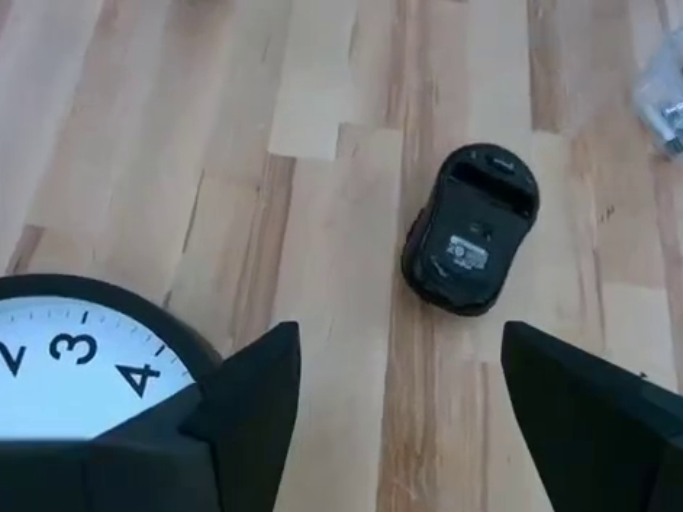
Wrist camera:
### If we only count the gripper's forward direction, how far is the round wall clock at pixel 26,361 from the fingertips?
Approximately 0.104 m.

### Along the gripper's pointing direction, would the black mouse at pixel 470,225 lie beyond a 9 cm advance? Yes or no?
Yes.

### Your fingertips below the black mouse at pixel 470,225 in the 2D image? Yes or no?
Yes.

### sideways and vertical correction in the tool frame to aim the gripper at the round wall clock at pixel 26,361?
0.178 m left and 0.068 m down.

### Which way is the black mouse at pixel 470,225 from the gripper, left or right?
Right.

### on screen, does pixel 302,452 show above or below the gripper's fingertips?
Below.

